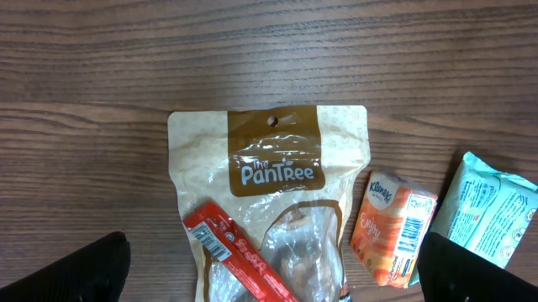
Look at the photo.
Input: Would a robot that believes the orange Kleenex tissue pack at pixel [398, 204] is further left than the green wipes pack at pixel [490, 204] in this view be mistaken?
Output: No.
Input: Scanning the image from right to left, would you reach the green wipes pack at pixel [490, 204] after or before the gripper?
Output: Before.
